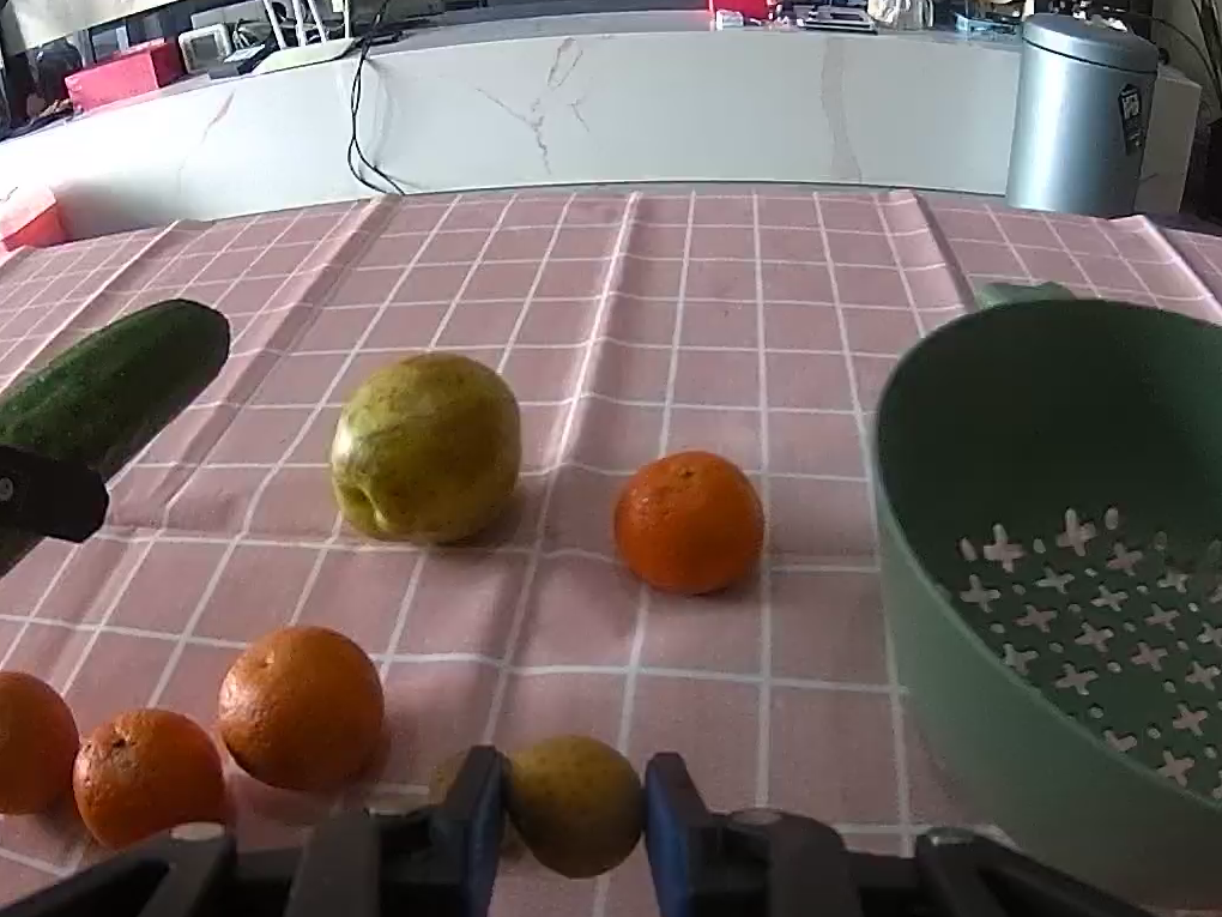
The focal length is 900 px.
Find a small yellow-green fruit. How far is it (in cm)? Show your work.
Location: (574, 803)
Edges: (570, 735), (581, 877)
Size in the image = √((581 − 570)² + (877 − 735)²) = 142 px
Actual size ≈ 2.3 cm
Depth = focal length × actual size ÷ size in the image = 900 × 2.3 ÷ 142 = 14.6 cm
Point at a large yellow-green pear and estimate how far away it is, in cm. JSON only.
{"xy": [430, 450], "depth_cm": 27.4}
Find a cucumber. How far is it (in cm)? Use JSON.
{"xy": [113, 402], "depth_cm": 20.8}
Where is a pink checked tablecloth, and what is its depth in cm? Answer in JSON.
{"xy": [712, 294], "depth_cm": 43.5}
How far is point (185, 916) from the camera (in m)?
0.070
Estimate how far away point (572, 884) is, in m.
0.218
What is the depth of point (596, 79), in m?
1.505
